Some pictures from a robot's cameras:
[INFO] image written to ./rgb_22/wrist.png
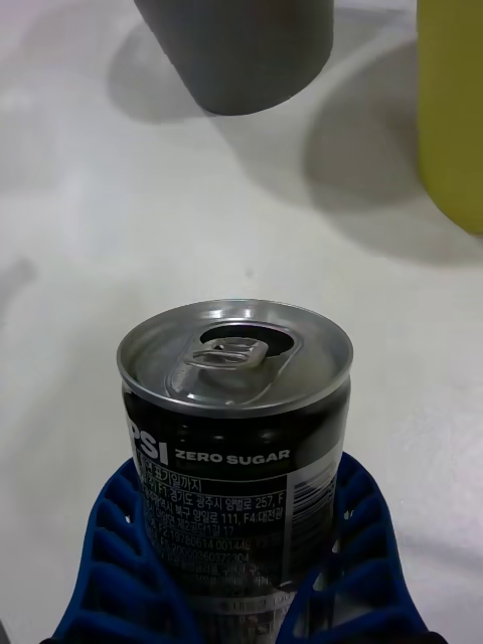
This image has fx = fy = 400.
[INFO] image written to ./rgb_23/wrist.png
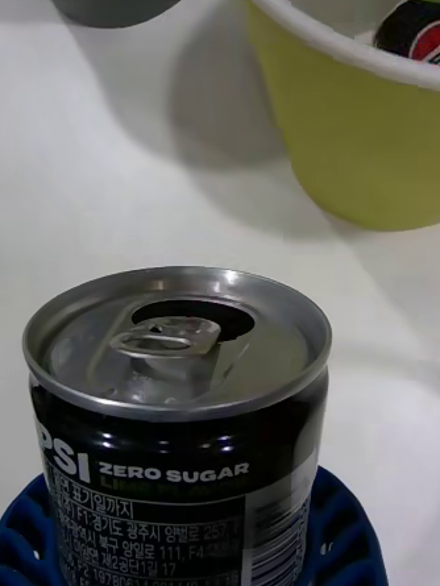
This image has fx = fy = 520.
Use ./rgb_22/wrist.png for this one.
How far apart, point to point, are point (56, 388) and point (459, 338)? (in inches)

11.9 inches

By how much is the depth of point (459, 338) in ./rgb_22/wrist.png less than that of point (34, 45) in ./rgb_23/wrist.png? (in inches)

7.4 inches

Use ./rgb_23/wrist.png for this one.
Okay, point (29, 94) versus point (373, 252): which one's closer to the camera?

point (373, 252)

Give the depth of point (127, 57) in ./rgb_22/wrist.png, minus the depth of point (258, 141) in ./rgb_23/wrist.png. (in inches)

3.1 inches

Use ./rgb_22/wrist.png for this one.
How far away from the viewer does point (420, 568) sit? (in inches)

8.2 inches

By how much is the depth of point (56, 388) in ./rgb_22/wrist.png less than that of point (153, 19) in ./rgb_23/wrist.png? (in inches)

3.5 inches

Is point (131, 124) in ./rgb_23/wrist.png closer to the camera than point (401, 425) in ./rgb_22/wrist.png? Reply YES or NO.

NO

